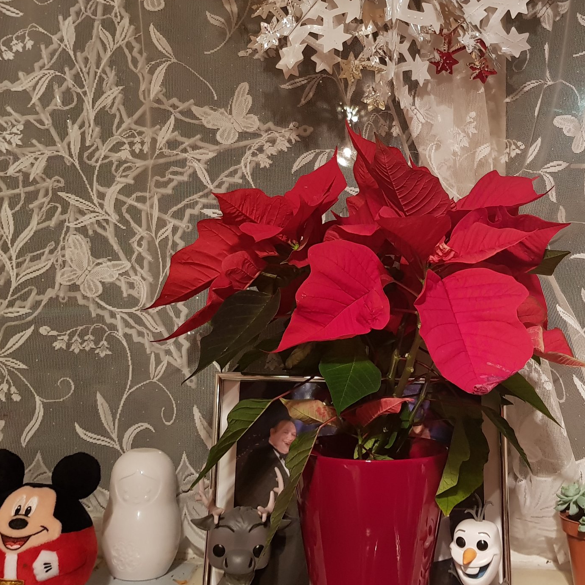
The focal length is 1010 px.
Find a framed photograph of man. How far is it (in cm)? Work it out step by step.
Position in the image: (269, 456)
Opposite edges: (214, 426), (509, 555)
Span in pixels = sqrt((509 - 214)^2 + (555 - 426)^2) = 322 px
True span ≈ 29.0 cm
Distance = focal length * true span / span in pixels = 1010 * 29.0 / 322 = 91.0 cm
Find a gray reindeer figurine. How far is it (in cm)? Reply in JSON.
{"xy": [236, 551], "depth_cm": 83.8}
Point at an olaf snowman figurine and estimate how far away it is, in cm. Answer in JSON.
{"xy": [476, 567], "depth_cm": 83.1}
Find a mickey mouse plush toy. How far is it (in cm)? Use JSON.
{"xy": [32, 541], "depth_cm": 81.9}
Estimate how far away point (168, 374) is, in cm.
99.2
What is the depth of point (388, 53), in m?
0.959
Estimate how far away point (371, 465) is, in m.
0.801
